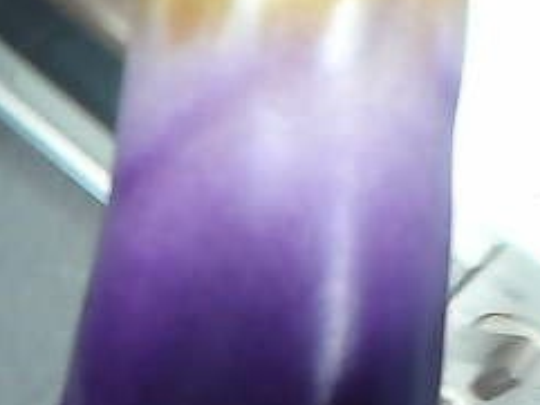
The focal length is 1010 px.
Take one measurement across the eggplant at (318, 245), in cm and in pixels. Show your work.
Actual size ≈ 3.2 cm
Edge pixels: (102, 234), (449, 252)
Size in pixels = √((449 − 102)² + (252 − 234)²) = 347 px
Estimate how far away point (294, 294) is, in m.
0.085
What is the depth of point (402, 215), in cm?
8.9
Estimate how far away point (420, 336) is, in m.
0.091
